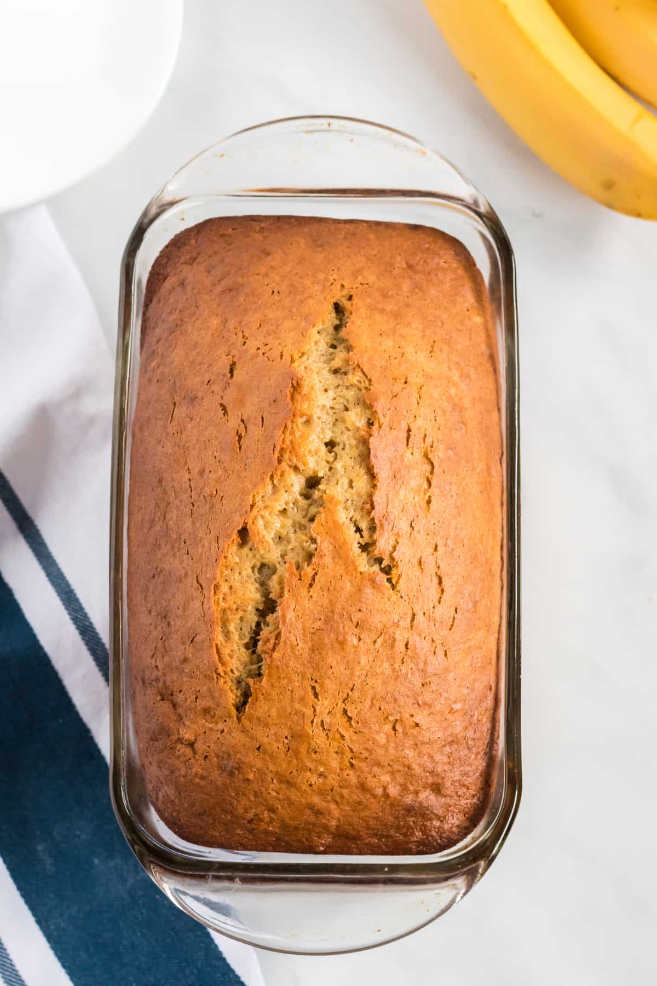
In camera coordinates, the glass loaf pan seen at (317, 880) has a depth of 0.440 m.
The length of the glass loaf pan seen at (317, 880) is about 0.277 m.
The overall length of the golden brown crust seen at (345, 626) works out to 0.200 m.
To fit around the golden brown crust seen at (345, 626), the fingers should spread 0.118 m.
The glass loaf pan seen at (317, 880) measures 0.134 m across.
